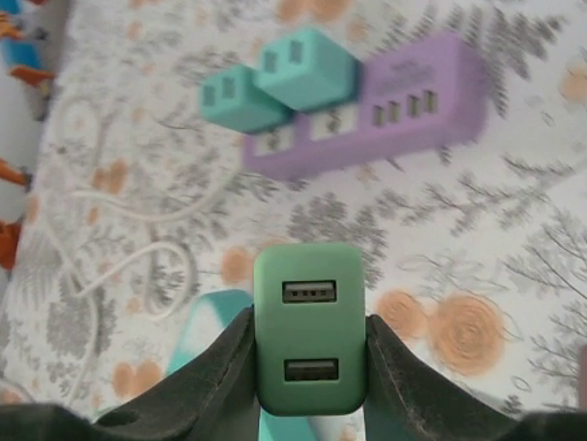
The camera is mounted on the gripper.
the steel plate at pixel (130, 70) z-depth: no steel plate visible
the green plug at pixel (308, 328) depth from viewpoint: 5 inches
